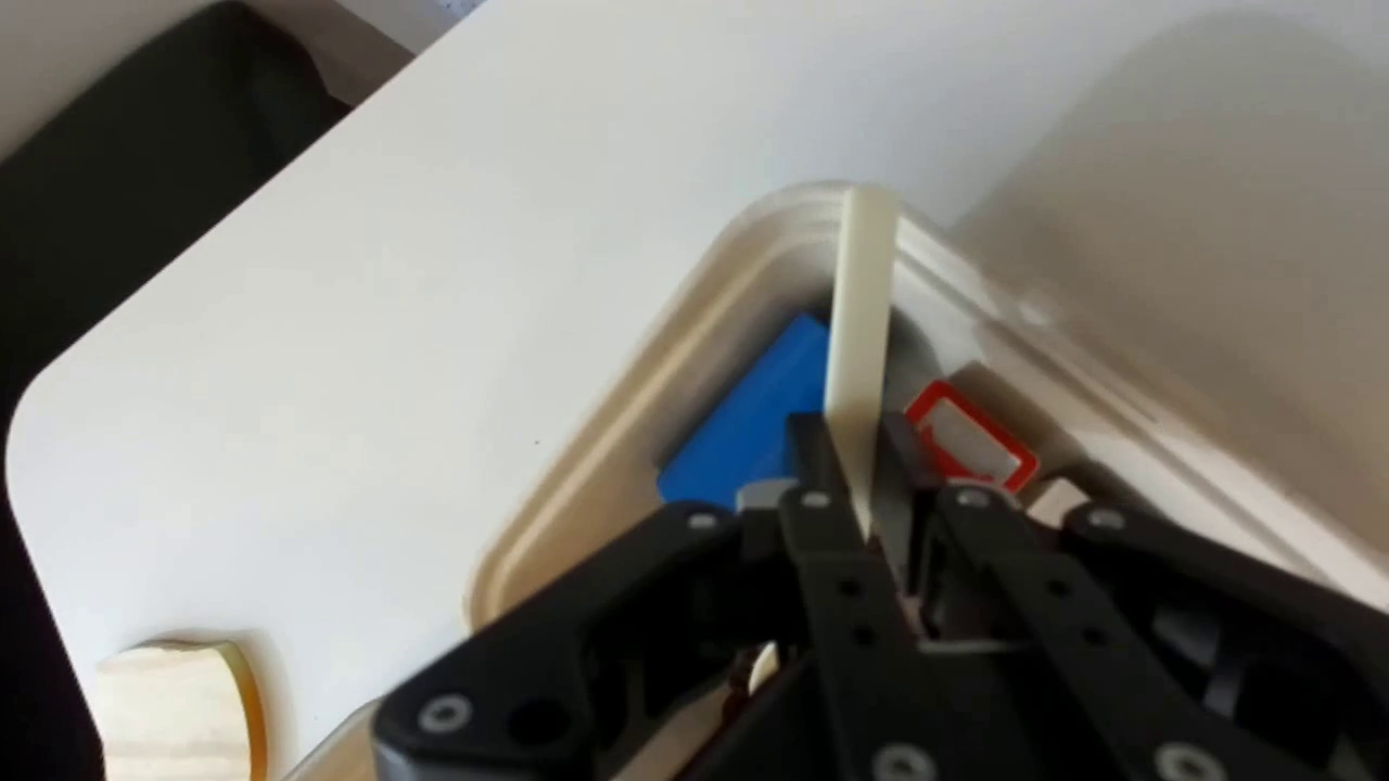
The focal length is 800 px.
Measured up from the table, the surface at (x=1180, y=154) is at 0 mm.
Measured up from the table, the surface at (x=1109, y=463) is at 27 mm.
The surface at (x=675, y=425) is 30 mm above the table.
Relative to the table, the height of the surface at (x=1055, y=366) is 38 mm.
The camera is 223 mm above the table.
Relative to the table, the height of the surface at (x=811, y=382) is 31 mm.
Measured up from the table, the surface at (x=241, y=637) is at 0 mm.
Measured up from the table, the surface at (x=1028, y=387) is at 29 mm.
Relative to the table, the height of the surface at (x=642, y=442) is 34 mm.
